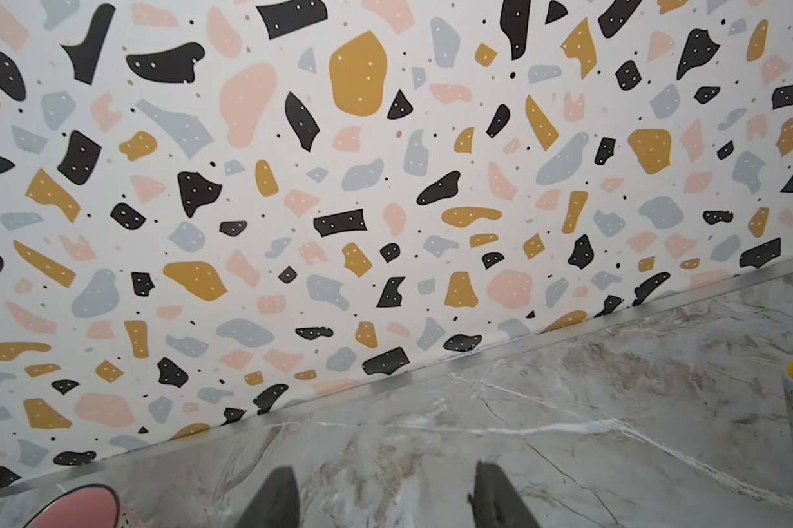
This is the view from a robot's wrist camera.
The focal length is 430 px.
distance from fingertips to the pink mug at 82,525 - 15 in.
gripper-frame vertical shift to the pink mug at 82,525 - 10 in down.
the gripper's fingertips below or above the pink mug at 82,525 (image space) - Above.
